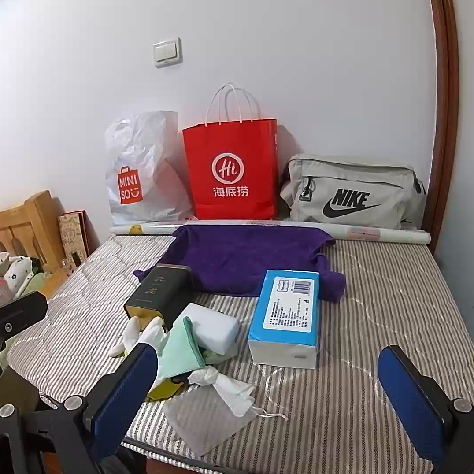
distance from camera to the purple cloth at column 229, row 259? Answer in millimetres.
The camera is 592 mm from the purple cloth at column 229, row 259.
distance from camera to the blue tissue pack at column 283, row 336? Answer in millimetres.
The camera is 339 mm from the blue tissue pack at column 283, row 336.
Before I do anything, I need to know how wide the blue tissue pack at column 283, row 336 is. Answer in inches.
3.5 in
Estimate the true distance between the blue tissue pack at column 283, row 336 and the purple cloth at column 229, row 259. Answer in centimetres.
Estimated: 29.4 cm.
